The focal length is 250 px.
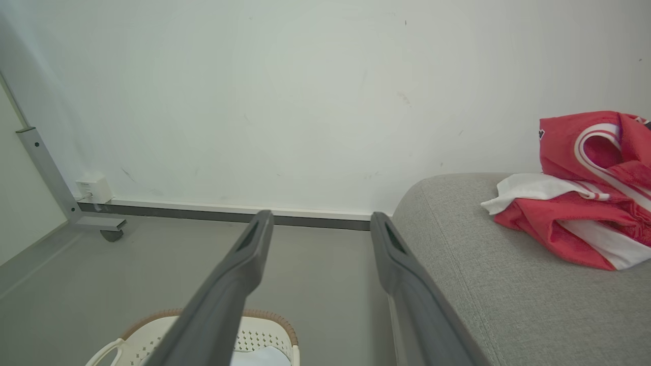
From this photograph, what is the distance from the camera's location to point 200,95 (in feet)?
2.253

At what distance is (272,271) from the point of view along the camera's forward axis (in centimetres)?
71.6

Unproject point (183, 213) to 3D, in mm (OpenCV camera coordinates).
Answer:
(-514, 41, 908)

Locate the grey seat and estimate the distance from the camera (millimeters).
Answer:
[499,285], 258 millimeters

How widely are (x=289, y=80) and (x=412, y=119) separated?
0.337m

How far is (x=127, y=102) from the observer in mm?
721

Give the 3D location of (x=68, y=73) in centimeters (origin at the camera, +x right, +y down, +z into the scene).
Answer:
(-75.6, -38.2, 69.1)

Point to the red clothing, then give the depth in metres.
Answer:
(584,183), 0.253 metres

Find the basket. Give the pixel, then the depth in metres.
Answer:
(254, 330), 0.459 metres

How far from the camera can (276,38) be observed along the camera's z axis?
0.595 meters

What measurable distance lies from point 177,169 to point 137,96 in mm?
237

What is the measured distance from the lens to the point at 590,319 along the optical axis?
0.203 m

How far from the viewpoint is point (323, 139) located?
0.713 meters

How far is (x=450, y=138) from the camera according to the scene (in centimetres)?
66.7

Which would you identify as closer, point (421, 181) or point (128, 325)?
point (421, 181)

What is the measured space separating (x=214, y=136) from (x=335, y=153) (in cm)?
36.6

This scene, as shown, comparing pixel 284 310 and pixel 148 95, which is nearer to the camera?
pixel 284 310

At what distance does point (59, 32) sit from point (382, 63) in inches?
34.77

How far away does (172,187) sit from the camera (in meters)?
0.863

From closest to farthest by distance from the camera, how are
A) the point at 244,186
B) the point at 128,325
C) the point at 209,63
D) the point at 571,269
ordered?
the point at 571,269
the point at 128,325
the point at 209,63
the point at 244,186
